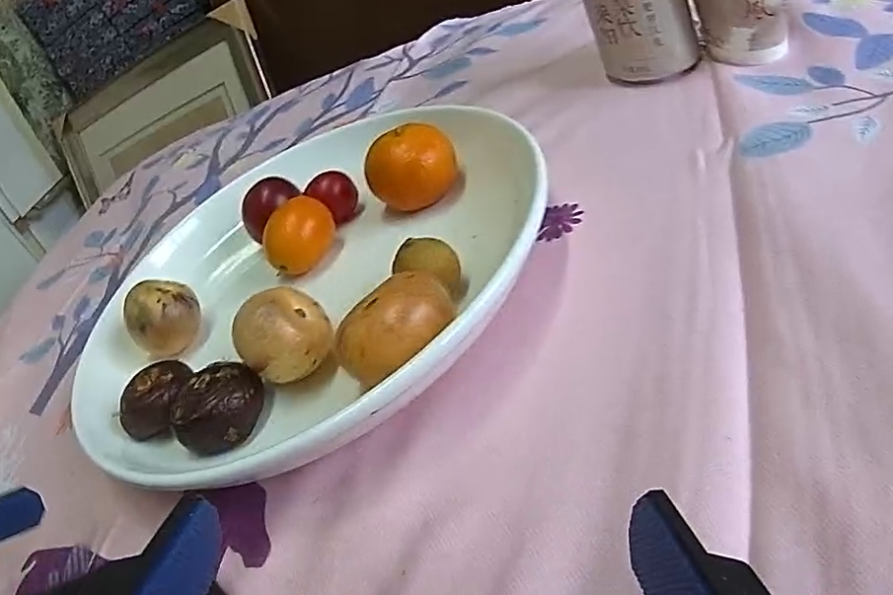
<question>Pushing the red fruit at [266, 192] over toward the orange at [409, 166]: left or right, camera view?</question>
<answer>right</answer>
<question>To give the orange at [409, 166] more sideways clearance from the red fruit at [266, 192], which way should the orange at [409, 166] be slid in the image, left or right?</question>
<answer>right</answer>
